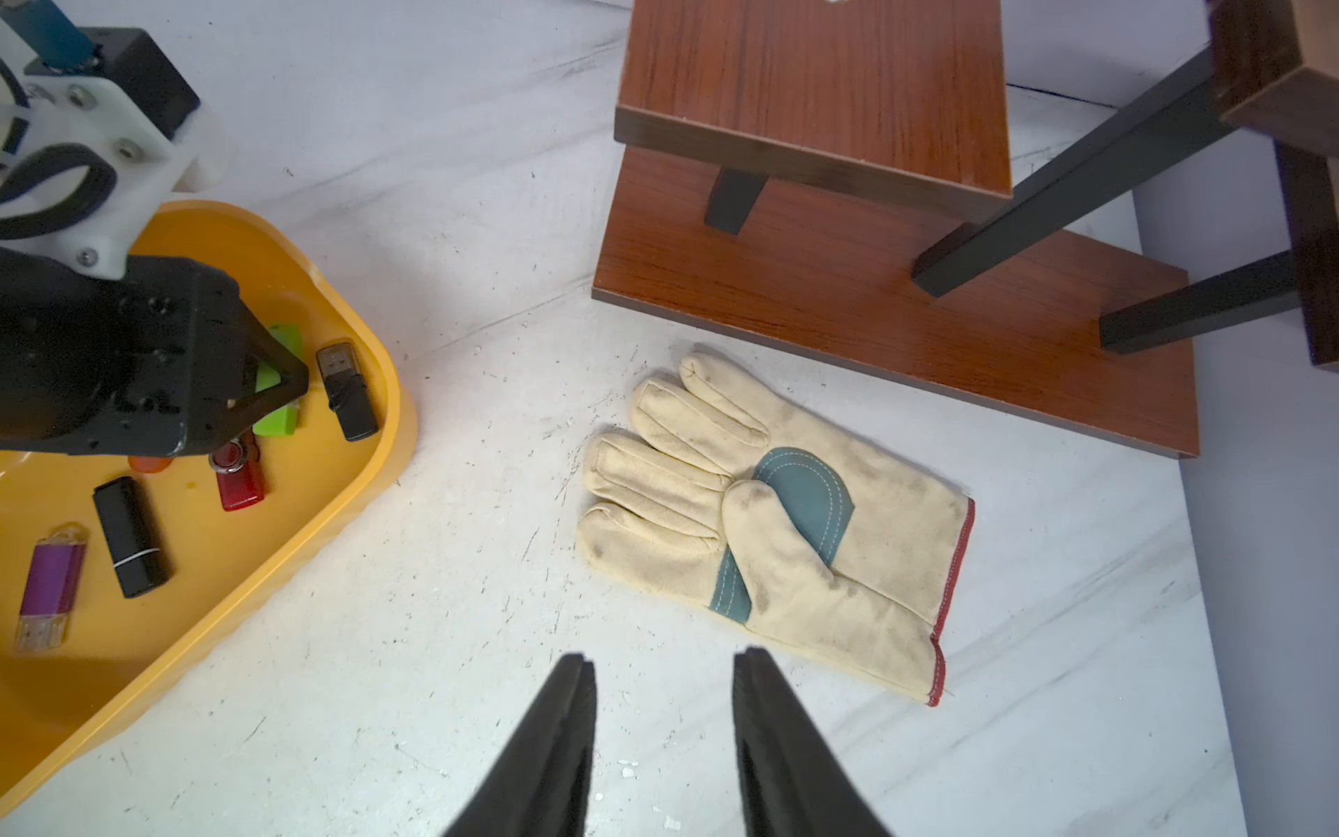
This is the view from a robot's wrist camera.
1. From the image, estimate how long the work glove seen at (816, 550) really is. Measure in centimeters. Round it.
close to 25 centimeters
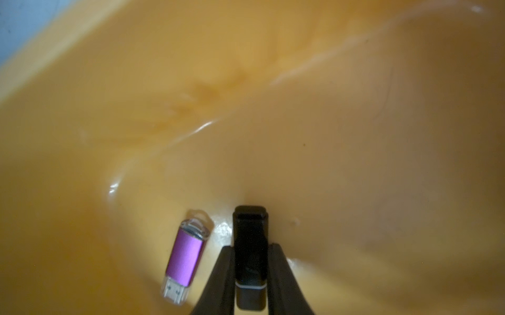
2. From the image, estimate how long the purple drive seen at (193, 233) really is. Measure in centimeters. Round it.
close to 5 centimeters
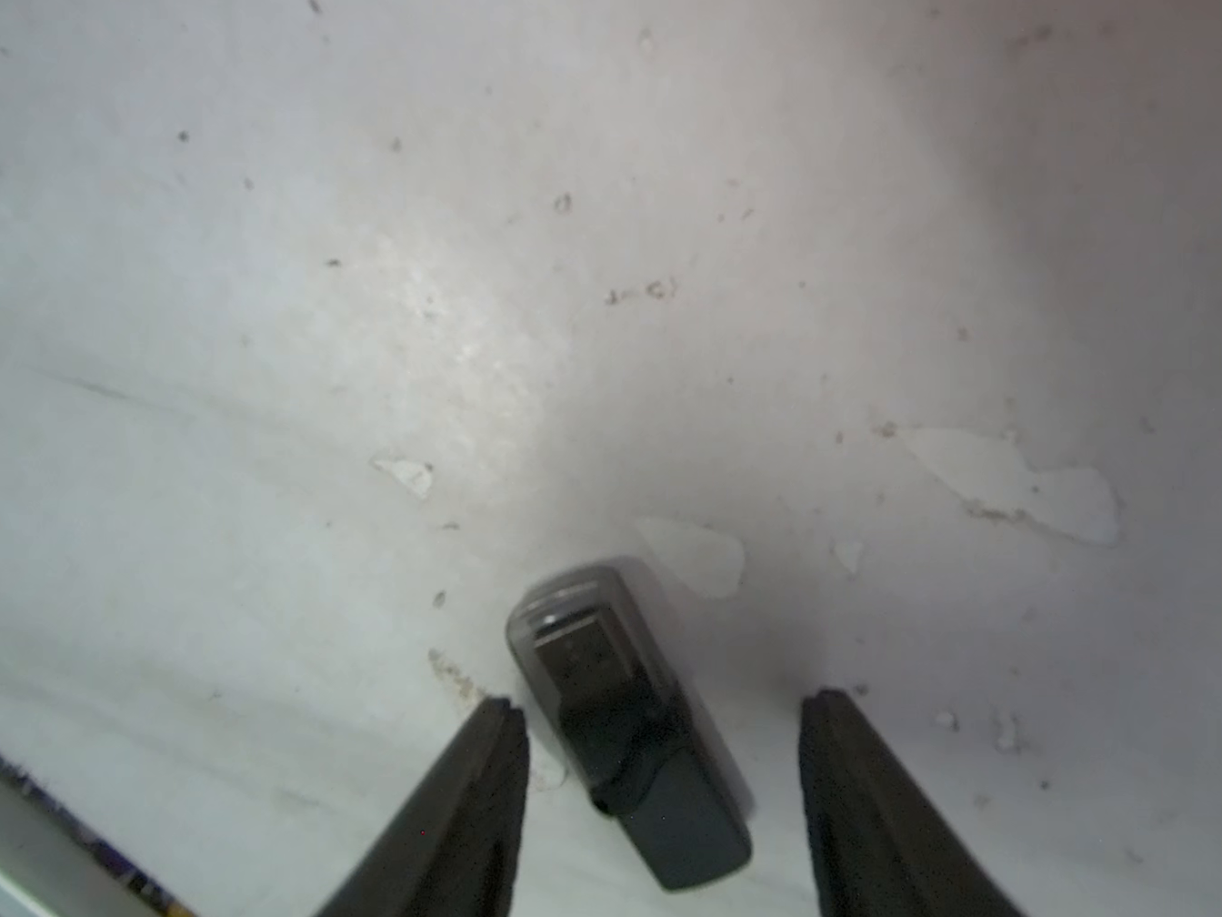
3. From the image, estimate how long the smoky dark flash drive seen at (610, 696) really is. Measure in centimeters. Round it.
close to 6 centimeters
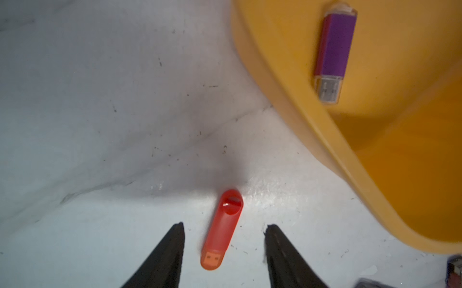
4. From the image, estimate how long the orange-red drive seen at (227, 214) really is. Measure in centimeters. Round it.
close to 7 centimeters
